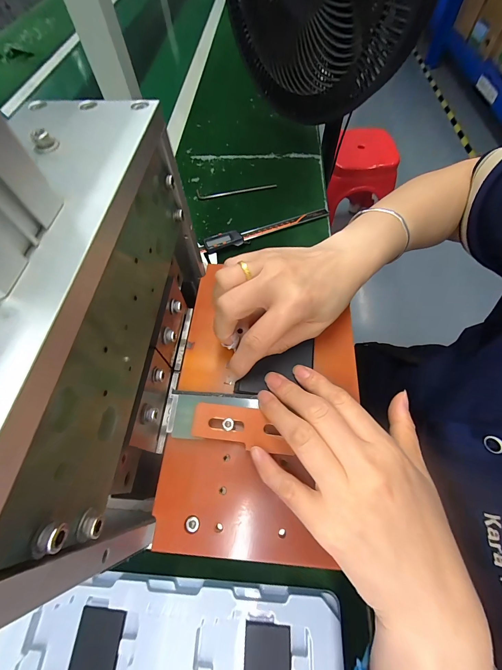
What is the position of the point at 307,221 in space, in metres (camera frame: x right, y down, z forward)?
(0.094, -0.188, 0.451)

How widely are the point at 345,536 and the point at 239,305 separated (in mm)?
139

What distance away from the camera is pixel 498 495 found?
0.18 metres

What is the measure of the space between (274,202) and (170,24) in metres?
1.91

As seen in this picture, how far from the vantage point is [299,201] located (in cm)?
47.3

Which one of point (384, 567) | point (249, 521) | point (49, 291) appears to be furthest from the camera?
point (249, 521)

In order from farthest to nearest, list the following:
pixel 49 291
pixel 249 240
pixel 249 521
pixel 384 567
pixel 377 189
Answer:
pixel 377 189
pixel 249 240
pixel 249 521
pixel 384 567
pixel 49 291

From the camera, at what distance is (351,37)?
38.4cm

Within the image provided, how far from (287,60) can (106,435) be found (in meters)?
0.62

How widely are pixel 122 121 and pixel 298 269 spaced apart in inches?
5.23

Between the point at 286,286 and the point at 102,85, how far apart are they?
422 millimetres

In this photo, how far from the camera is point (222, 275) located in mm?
182

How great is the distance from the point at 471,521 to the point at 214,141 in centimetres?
71.4

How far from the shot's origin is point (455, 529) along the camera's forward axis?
0.19 metres

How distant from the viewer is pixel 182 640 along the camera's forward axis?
218mm

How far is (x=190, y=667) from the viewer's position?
0.695 feet

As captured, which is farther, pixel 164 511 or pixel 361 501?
pixel 164 511

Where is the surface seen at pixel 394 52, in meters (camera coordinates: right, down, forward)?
(0.197, -0.388, 0.374)

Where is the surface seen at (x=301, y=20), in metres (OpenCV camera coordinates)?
(0.075, -0.470, 0.408)

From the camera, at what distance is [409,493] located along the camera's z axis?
0.15 metres

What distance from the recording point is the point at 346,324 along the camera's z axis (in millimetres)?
221

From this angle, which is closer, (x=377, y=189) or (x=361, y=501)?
(x=361, y=501)

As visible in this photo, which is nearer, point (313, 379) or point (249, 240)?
point (313, 379)
